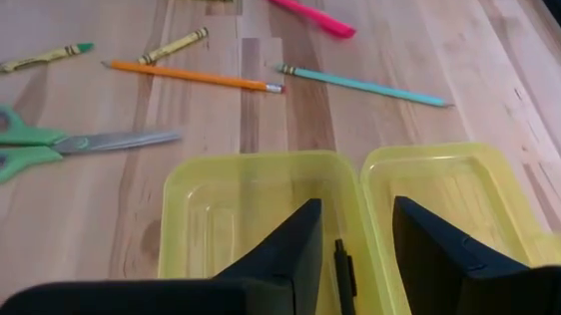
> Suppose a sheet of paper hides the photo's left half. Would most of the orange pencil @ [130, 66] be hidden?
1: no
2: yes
2: yes
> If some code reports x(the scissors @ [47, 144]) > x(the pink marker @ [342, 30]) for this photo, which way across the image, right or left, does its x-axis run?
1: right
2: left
2: left
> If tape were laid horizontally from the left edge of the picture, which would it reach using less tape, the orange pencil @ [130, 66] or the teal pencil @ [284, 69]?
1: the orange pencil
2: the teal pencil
1: the orange pencil
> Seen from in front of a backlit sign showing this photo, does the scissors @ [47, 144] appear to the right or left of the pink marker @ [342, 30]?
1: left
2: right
1: left
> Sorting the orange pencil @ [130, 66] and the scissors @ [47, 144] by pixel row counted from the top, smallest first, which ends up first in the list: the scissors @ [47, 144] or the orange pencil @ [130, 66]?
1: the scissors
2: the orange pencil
2: the orange pencil
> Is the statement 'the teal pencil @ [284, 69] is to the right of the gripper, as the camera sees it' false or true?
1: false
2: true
1: false
